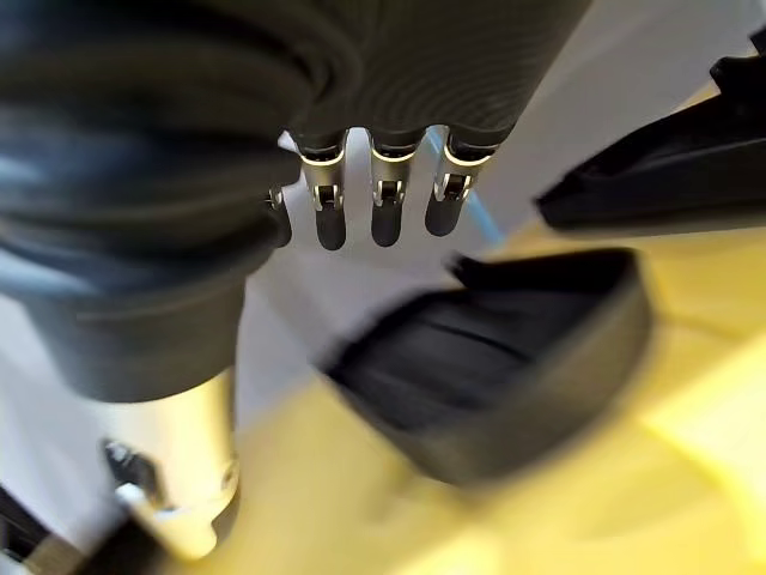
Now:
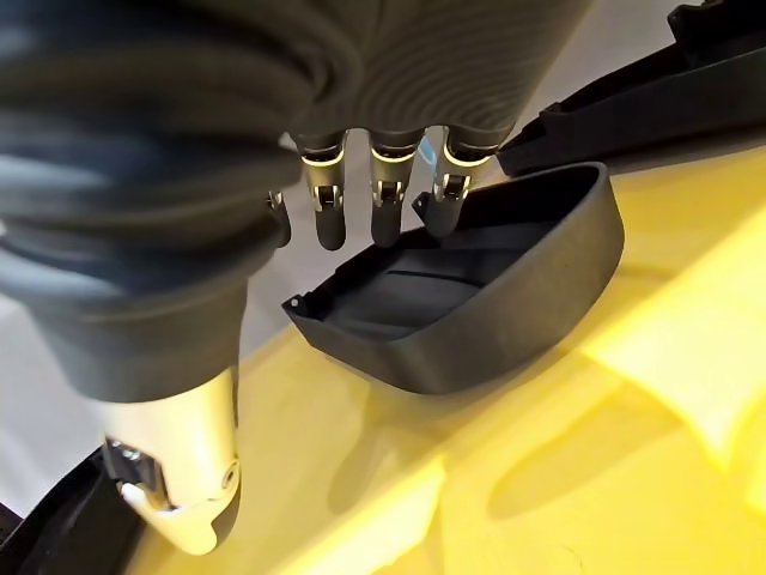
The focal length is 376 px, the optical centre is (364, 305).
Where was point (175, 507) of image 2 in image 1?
on the gripper
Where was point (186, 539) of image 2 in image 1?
on the gripper
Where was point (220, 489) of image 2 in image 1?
on the gripper
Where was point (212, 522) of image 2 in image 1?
on the gripper
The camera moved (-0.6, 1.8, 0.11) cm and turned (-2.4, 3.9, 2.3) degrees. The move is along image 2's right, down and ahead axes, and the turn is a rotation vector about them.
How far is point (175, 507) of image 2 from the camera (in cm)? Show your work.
Same point in image 1: it moves with the camera, so can't triangulate
Depth ≈ 8.2 cm
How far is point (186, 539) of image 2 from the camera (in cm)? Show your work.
Same point in image 1: it moves with the camera, so can't triangulate
Depth ≈ 8.9 cm
